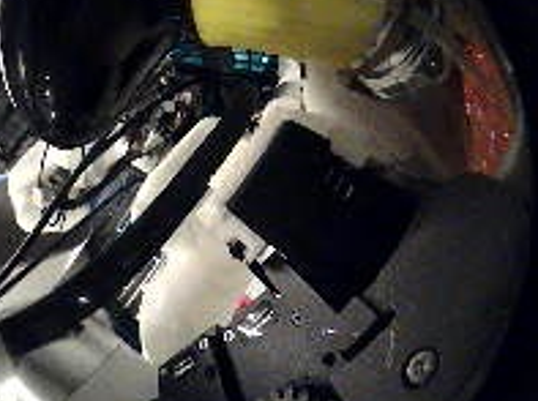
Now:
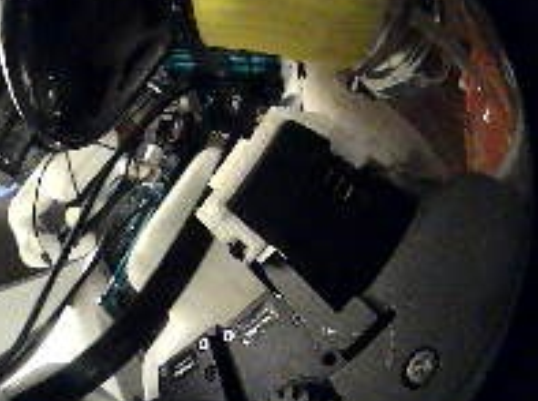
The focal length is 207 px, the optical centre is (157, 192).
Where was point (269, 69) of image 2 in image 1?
[268, 66]
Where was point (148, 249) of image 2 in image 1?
[155, 185]
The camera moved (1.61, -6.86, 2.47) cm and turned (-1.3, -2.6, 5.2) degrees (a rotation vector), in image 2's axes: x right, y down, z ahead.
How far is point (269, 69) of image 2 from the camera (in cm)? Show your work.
In image 1: (268, 66)
Lens distortion: too large to triangulate
Depth ≈ 34.0 cm
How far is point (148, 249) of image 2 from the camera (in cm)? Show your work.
In image 1: (155, 185)
Lens distortion: small
Corrected for the turn = (155, 185) rotated by (1.3, 2.6, -5.2) degrees = (164, 180)
Disparity in y = 180 - 249 = -69 px
Pixels from centre = 180 - 192 = -12 px
Depth = (focal length × move down - pixels from centre × move ahead) / disparity = (207 × (-6.86) - (-12) × 2.47) / (-69) = (-1420.02 - (-29.64)) / (-69) = -1390.38 / (-69) = 20.2 cm
